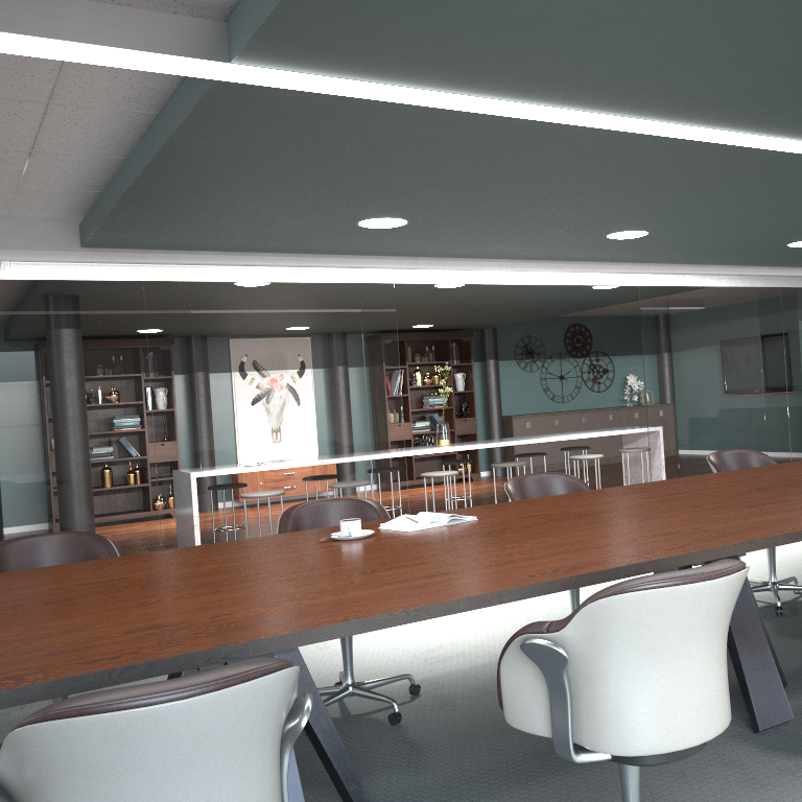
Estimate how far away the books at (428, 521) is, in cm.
311.6
